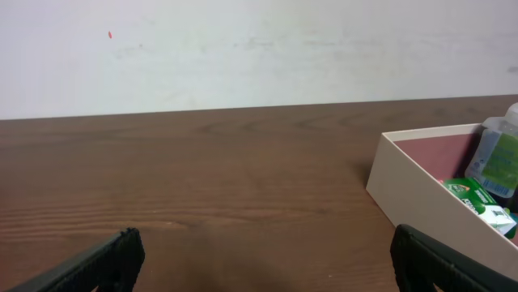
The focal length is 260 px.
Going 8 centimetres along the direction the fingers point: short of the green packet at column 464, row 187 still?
yes
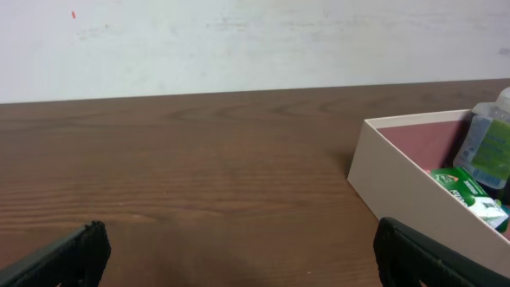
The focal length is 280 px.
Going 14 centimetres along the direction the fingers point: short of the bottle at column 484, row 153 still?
yes
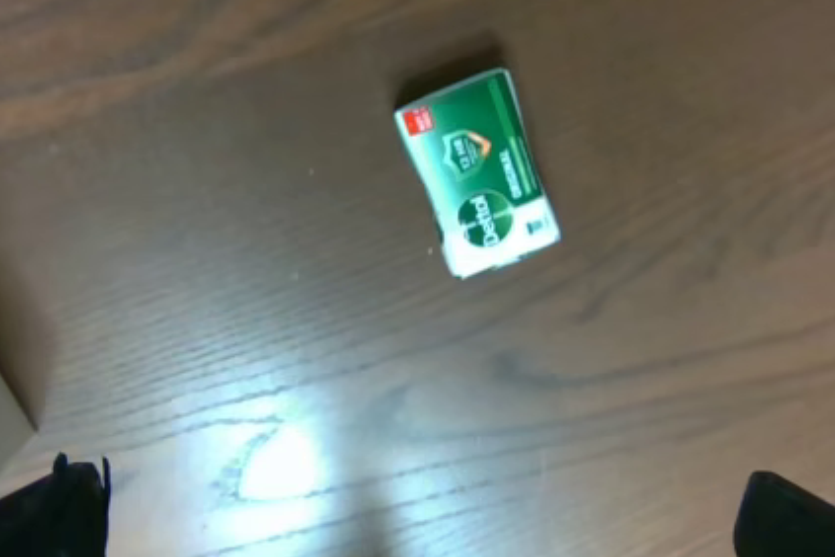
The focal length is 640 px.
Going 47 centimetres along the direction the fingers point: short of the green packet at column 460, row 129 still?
no
